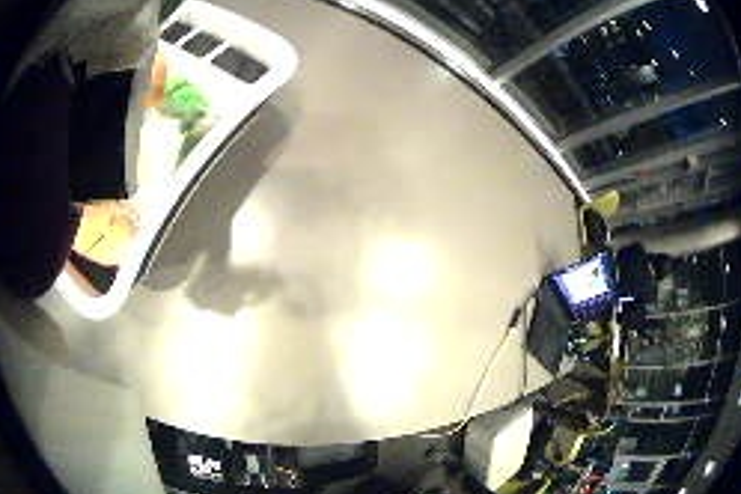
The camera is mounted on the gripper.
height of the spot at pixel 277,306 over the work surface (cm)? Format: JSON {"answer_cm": 0.0}
